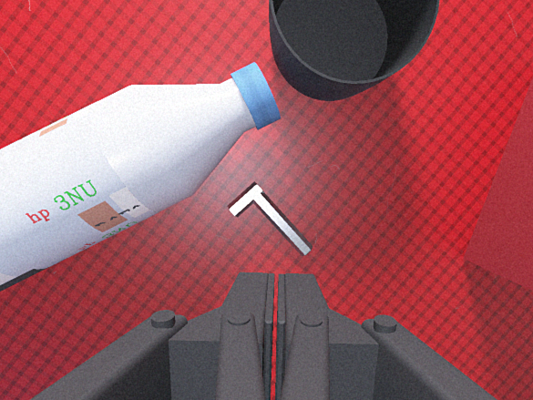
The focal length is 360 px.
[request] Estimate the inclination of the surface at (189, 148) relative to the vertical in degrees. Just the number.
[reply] 55
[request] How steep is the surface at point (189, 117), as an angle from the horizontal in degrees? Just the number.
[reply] 24
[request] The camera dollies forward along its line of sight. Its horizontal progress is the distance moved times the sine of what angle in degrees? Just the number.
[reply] 6
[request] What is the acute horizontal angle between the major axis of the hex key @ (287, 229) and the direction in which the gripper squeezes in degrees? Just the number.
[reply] 47
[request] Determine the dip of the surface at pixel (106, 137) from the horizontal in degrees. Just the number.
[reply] 15
